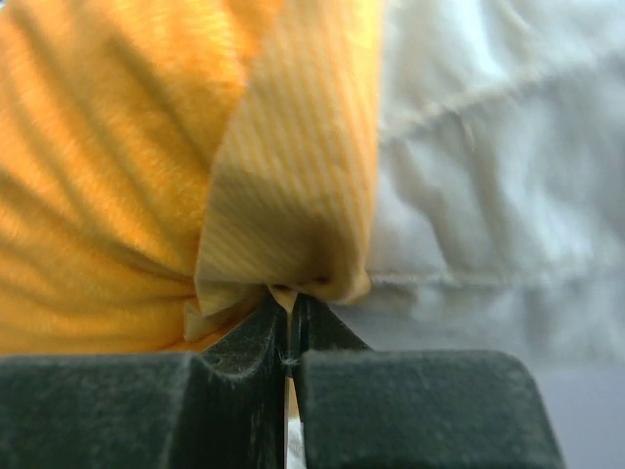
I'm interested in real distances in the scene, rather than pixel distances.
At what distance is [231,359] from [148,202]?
0.07 meters

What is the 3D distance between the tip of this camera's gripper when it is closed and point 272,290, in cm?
2.8

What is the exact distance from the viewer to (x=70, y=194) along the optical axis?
0.393 feet

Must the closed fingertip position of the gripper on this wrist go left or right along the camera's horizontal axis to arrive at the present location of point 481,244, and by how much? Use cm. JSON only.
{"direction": "right", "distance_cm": 6.6}

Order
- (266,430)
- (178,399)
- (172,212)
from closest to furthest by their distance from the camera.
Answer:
(178,399), (266,430), (172,212)

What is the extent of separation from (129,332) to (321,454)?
0.12 metres

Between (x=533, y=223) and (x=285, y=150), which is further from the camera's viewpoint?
(x=533, y=223)

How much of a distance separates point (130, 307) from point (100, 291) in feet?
0.04

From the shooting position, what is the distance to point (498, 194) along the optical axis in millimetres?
132

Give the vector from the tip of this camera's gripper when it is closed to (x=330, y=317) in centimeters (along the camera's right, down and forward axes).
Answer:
(1.1, 0.3, -4.9)

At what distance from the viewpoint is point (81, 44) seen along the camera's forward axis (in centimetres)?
11.5

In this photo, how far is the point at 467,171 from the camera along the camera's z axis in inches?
5.16

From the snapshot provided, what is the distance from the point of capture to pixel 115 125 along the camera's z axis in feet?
0.39

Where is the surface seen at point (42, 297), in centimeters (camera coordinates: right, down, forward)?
(-9.2, 2.1, 12.9)

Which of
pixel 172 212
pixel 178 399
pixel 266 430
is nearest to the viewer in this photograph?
pixel 178 399

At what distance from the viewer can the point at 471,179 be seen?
0.13 metres

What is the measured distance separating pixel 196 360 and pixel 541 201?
0.457 ft

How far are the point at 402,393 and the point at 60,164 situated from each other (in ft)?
0.42

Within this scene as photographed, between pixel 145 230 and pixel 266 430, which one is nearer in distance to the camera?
pixel 266 430

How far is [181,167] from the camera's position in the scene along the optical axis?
11.8cm

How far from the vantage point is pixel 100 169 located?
0.12 metres

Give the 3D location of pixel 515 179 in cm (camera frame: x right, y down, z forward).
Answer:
(6.9, -2.0, 13.2)

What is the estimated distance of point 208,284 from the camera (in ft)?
0.39

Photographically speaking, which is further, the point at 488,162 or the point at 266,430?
the point at 488,162

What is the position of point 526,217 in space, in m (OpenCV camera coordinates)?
(0.075, -0.007, 0.135)

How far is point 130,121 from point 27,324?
7.9cm
